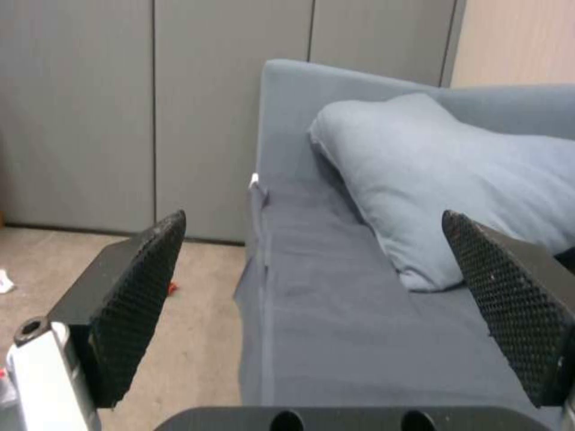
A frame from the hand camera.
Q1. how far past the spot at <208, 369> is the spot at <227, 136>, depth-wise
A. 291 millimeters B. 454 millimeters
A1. B

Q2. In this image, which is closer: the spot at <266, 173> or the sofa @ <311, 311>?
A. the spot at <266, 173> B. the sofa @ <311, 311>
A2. B

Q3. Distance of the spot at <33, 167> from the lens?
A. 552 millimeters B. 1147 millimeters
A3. B

